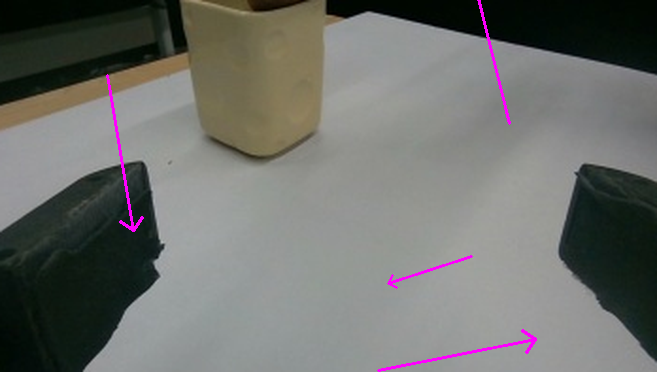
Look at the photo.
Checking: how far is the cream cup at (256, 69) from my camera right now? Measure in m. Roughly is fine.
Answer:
~0.27 m
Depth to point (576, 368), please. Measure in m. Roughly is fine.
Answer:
~0.19 m
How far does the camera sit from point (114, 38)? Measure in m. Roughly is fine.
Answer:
~1.68 m
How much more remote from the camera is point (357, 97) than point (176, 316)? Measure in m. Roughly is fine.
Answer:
~0.22 m
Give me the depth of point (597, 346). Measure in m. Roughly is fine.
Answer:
~0.20 m
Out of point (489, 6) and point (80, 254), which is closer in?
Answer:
Point (80, 254)
